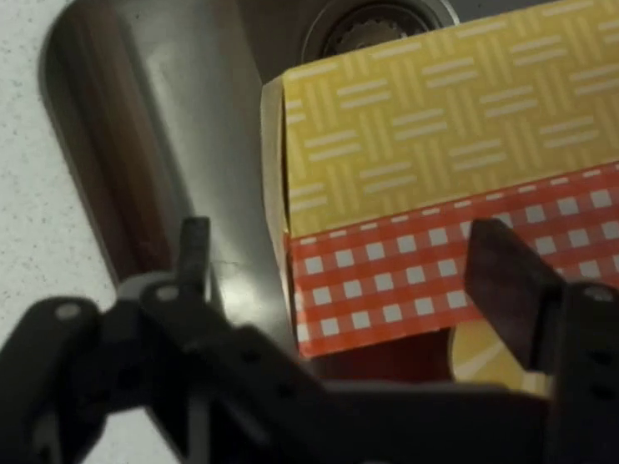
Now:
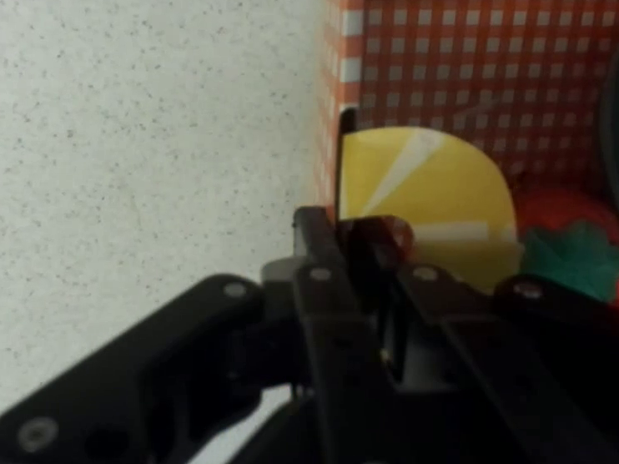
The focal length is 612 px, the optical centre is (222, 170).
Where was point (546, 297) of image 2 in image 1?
on the gripper
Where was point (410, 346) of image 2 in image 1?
on the gripper
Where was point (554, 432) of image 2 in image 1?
on the gripper
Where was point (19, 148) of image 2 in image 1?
out of view
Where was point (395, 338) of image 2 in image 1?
on the gripper
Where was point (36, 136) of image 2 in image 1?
out of view
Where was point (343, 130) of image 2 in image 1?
moved
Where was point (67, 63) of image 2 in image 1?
out of view
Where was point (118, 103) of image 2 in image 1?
out of view
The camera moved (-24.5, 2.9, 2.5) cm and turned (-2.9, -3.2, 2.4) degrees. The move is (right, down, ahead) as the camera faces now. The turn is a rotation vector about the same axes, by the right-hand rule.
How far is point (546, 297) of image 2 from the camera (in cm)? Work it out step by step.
Same point in image 1: it moves with the camera, so can't triangulate
Estimated depth ≈ 11.7 cm
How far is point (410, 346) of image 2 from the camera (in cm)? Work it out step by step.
Same point in image 1: it moves with the camera, so can't triangulate
Estimated depth ≈ 11.9 cm
